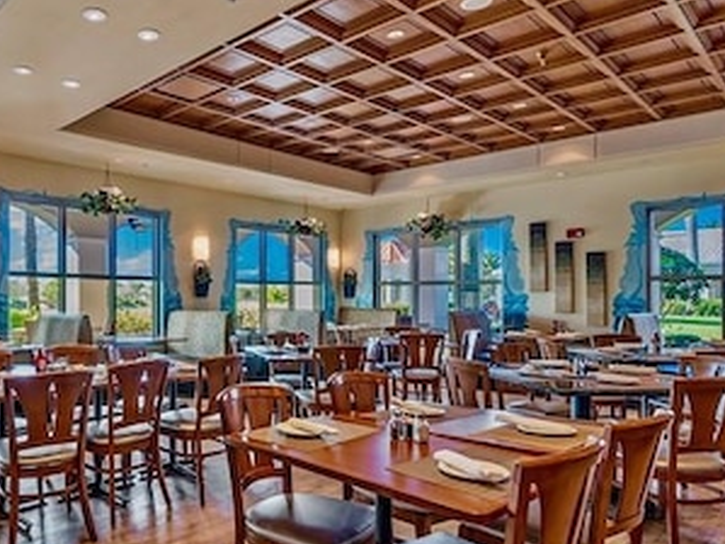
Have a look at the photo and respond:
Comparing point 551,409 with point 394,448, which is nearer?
point 394,448

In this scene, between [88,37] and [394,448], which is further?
[88,37]

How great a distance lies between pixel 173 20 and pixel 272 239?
6776mm

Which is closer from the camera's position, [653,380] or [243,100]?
[653,380]

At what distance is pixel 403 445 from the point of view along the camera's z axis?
2448 millimetres

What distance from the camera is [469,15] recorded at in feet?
16.3

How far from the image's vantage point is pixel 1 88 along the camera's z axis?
4.48m

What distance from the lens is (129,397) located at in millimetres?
3578

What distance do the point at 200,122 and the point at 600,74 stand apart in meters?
4.11

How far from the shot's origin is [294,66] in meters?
5.54

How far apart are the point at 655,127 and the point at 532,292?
2.63 metres

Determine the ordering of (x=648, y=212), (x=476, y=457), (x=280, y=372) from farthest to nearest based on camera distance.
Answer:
(x=648, y=212)
(x=280, y=372)
(x=476, y=457)

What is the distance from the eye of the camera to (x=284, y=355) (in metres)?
5.88

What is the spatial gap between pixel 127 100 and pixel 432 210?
18.4 ft

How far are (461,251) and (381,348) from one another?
3507 millimetres

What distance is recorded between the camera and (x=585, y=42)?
553 cm

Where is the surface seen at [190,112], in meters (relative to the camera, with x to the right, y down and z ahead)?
(-1.98, -1.80, 6.82)

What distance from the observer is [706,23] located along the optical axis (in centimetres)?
533

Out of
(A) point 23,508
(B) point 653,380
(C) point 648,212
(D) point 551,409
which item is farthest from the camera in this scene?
(C) point 648,212

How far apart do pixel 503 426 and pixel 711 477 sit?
1470 mm

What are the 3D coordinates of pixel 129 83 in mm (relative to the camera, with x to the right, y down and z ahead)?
(-1889, -1520, 4740)

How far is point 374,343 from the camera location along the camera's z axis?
22.4ft

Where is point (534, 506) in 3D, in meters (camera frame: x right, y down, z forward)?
(0.61, 0.90, 2.58)
